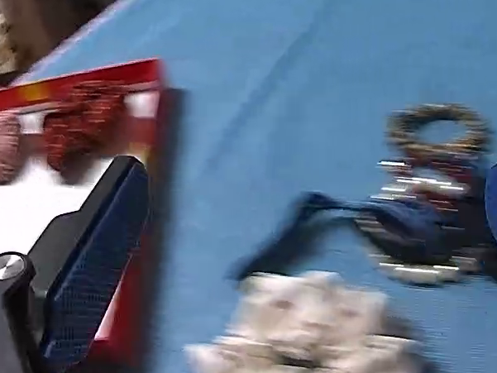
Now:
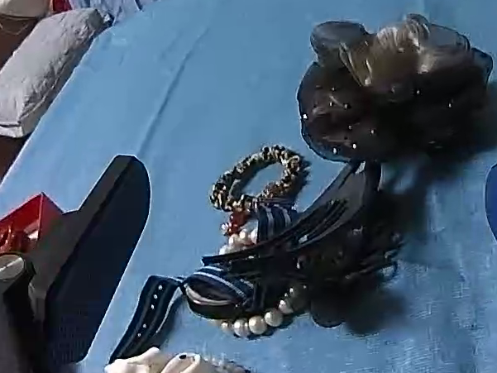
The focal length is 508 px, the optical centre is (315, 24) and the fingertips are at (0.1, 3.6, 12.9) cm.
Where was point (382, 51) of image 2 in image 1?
out of view
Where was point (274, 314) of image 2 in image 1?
[445, 268]
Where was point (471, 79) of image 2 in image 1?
out of view
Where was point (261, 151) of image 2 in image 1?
[444, 105]
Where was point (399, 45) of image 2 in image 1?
out of view
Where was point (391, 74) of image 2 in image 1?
out of view
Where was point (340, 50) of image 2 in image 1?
out of view
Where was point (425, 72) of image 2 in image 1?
out of view
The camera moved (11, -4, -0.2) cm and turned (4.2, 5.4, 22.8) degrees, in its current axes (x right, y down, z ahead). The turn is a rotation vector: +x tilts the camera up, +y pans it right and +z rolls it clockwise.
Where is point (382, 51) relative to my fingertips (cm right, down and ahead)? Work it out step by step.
Match in image 1: out of view, so can't triangulate
Depth by eye ≈ 22.7 cm
Right of the camera = (x - centre x) * depth / focal length = (382 - 315) * 22.7 / 508 = 3.0 cm
Down from the camera = (y - centre y) * depth / focal length = (51 - 24) * 22.7 / 508 = 1.2 cm
From the fingertips = (right, down, depth) - fingertips = (3.0, 1.2, 22.7) - (0.1, 3.6, 12.9) = (2.9, -2.4, 9.8) cm
Would closing now pinch that exact spot? no
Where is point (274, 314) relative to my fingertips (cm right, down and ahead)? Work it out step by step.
Match in image 1: (445, 268)
Lens distortion: too large to triangulate
Depth by eye ≈ 21.8 cm
Right of the camera ≈ -2.0 cm
Down from the camera ≈ 14.1 cm
From the fingertips = (right, down, depth) - fingertips = (-2.0, 14.1, 21.8) - (0.1, 3.6, 12.9) = (-2.1, 10.5, 8.9) cm
Would closing now pinch that exact spot? no
